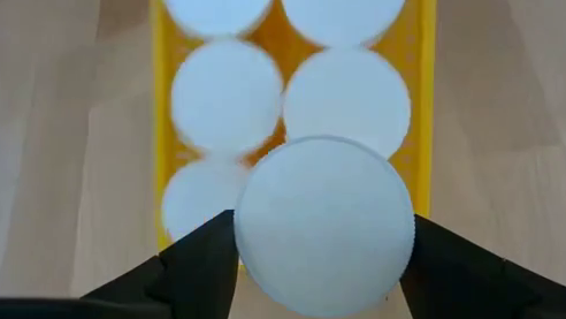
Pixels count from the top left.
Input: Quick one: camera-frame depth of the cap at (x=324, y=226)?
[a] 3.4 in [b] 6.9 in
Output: a
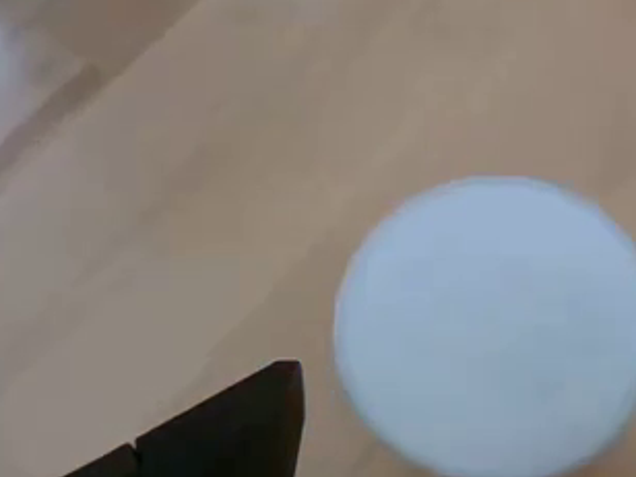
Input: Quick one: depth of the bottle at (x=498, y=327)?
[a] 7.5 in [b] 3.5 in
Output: b
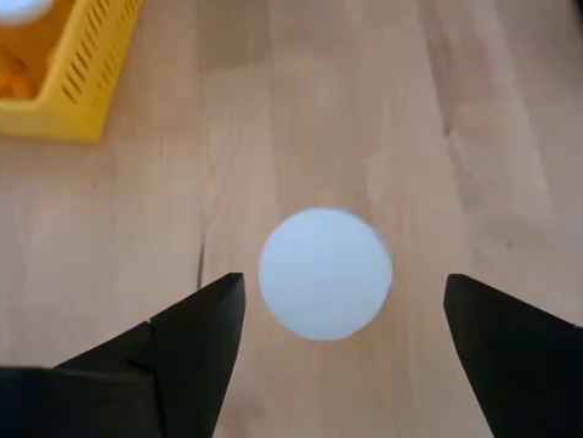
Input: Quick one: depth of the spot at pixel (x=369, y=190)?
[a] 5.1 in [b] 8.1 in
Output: b
